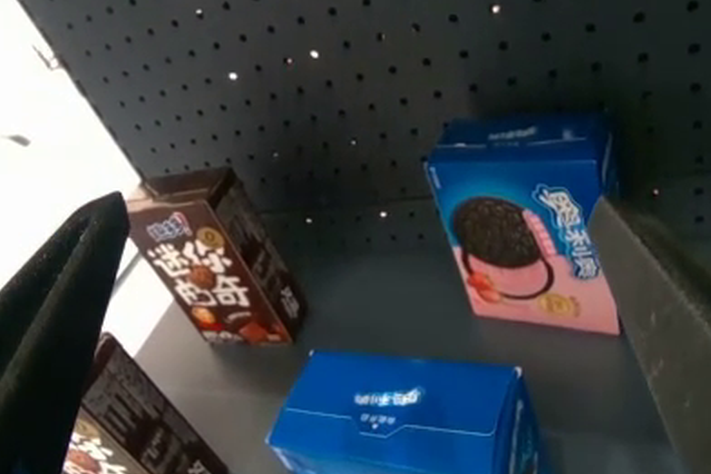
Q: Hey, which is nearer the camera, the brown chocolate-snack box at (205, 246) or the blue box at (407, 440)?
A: blue box
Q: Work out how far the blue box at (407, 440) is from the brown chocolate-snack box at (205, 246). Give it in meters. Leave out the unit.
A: 0.257
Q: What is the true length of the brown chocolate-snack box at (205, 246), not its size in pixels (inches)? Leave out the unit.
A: 6.1
